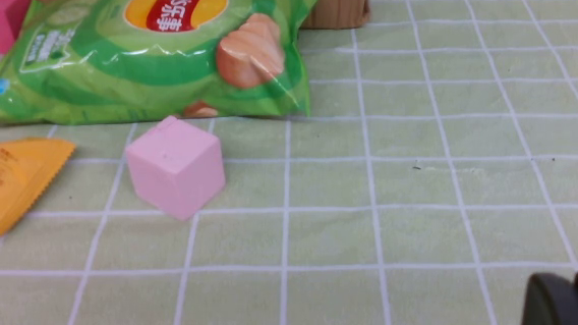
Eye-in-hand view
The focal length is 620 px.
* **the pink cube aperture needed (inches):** 2.2
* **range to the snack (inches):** 13.1
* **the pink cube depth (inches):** 12.5
